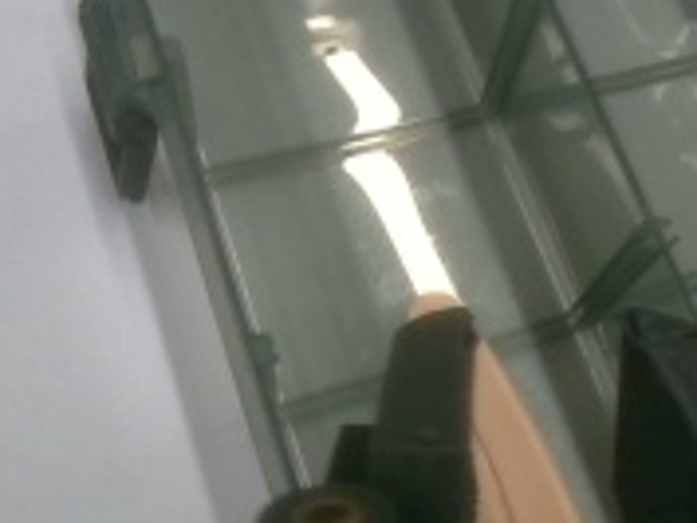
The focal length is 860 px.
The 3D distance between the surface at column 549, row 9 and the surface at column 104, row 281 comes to 92 mm.
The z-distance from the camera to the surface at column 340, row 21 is 186 mm.
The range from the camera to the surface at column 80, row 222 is 167 mm.
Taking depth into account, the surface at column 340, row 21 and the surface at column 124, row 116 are 61 mm apart.
